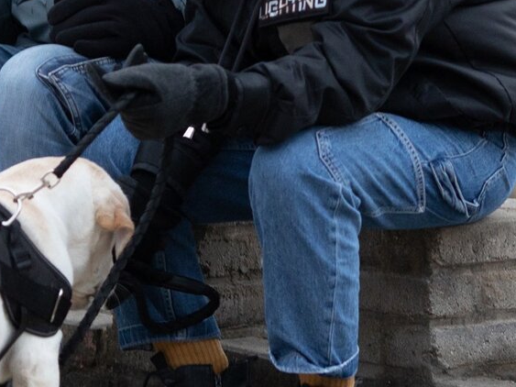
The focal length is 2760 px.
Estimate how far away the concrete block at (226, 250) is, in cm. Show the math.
Edge pixels: (198, 250), (260, 250)
Physical size ~ 15.7 cm
Apparent size = 260 - 198 = 62 px
Depth = focal length * physical size / apparent size = 2760 * 15.7 / 62 = 698.9 cm
